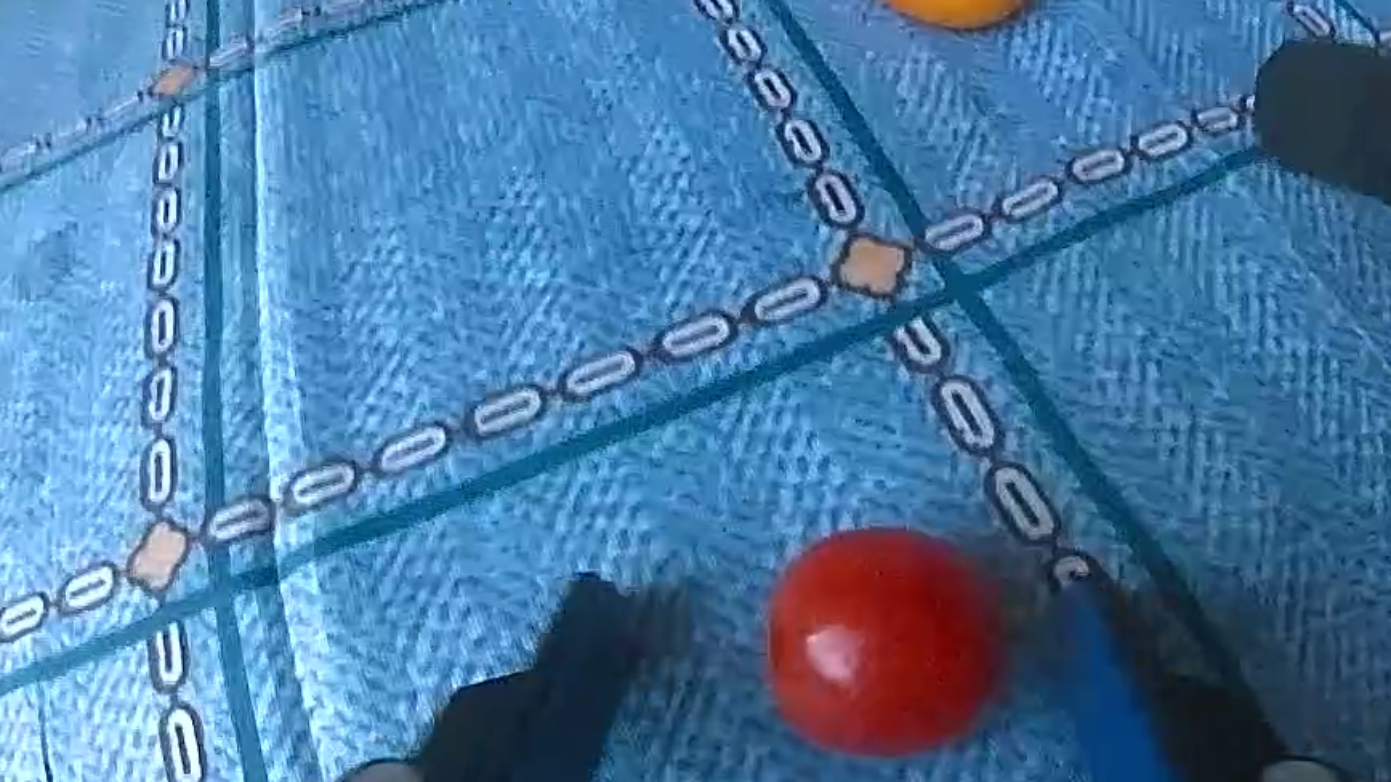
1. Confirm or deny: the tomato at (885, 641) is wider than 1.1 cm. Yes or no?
yes
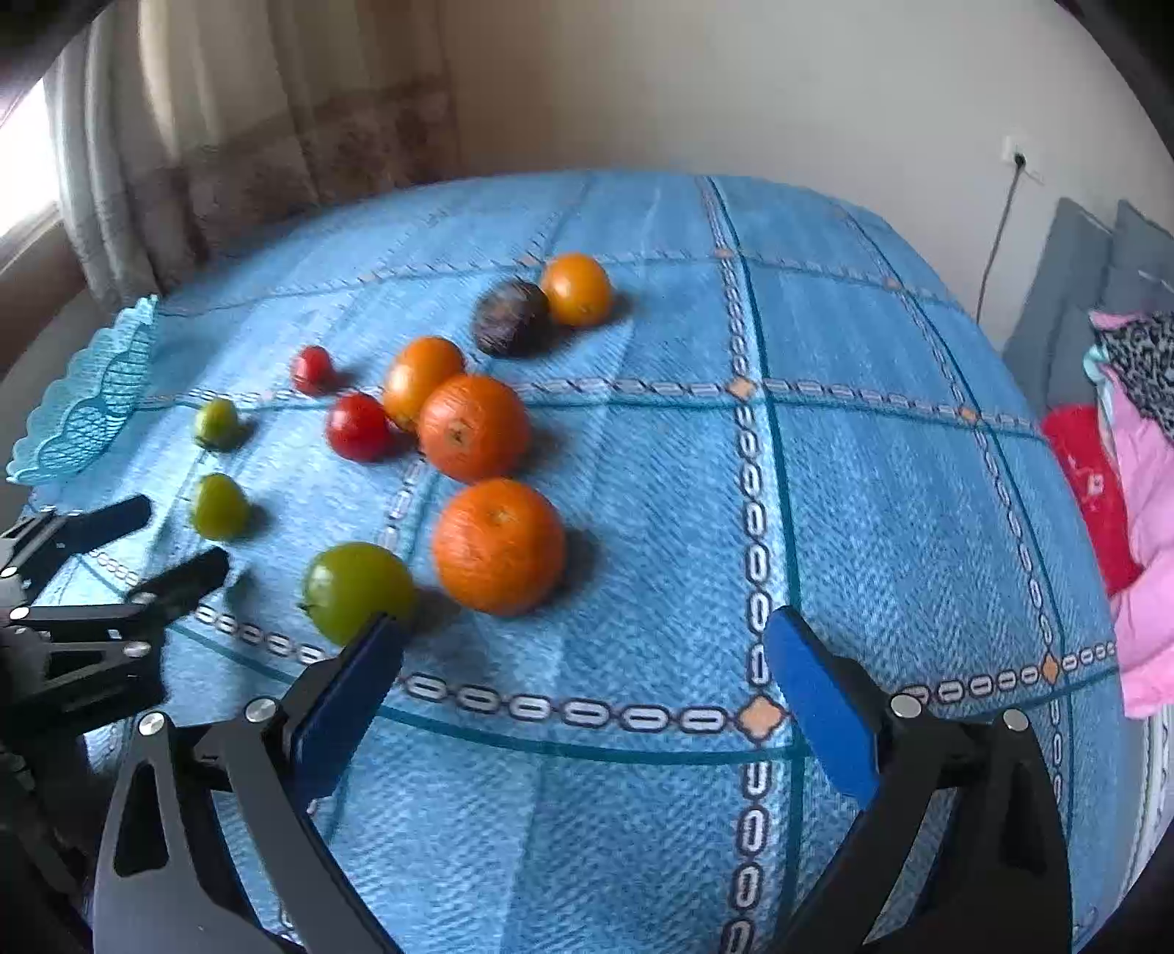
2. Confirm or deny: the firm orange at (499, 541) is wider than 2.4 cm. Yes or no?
yes
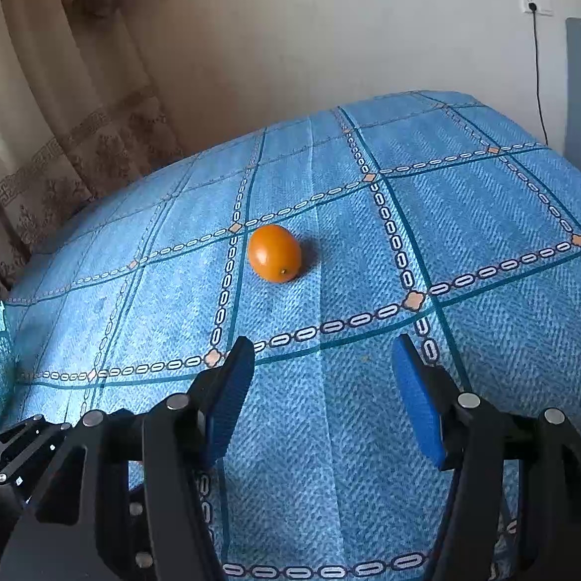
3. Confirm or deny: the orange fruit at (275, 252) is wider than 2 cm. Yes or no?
yes
